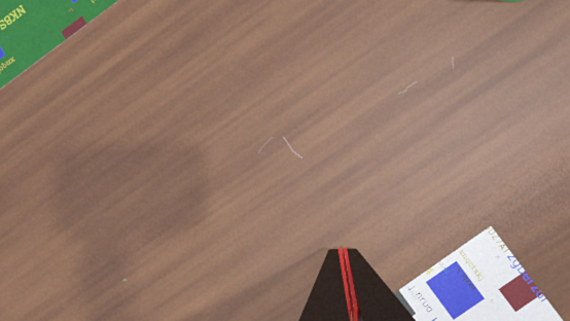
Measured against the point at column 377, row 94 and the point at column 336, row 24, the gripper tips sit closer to the point at column 377, row 94.
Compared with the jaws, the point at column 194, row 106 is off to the left.
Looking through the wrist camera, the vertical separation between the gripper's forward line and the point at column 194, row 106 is 5 cm up.
